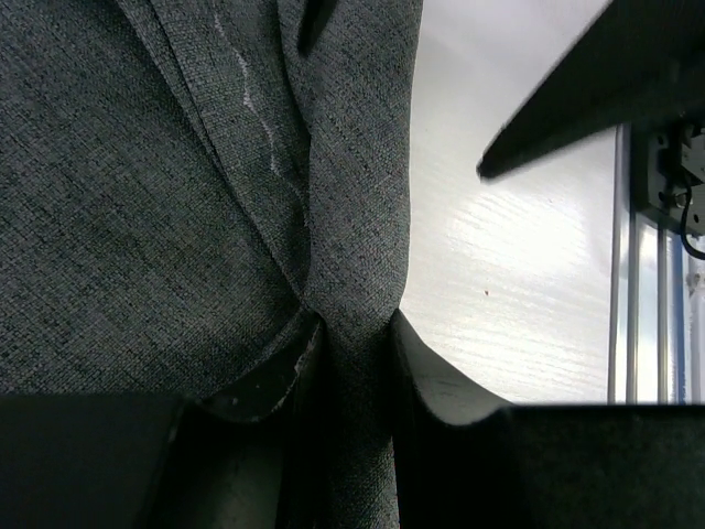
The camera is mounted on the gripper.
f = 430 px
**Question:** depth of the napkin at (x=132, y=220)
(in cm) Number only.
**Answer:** 13.0

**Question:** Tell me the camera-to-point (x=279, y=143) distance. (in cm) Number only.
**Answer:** 15.0

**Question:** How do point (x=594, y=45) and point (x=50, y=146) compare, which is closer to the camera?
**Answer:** point (x=594, y=45)

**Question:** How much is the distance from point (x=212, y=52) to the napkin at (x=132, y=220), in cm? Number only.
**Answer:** 6.0

